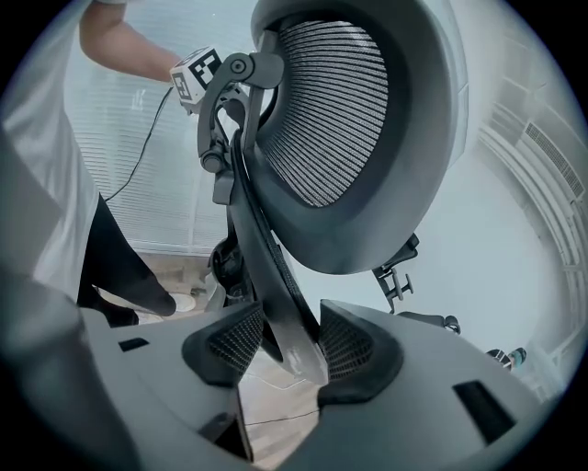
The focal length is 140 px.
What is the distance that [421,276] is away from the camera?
4.726ft

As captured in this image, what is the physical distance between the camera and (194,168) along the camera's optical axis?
690mm

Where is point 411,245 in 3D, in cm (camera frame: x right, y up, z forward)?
(153.4, -16.0, 150.8)

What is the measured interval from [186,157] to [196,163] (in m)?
0.072

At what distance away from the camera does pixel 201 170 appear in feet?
2.348

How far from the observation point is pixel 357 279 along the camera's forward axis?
647 mm

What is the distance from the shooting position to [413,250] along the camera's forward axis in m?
1.510

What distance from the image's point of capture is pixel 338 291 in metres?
0.520

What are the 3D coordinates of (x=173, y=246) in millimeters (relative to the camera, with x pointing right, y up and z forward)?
(-916, -99, 848)

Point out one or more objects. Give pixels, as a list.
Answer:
- mesh (331,110)

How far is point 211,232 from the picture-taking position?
943 millimetres

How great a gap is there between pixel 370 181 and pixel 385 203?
2.1cm

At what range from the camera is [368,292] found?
63.1 cm
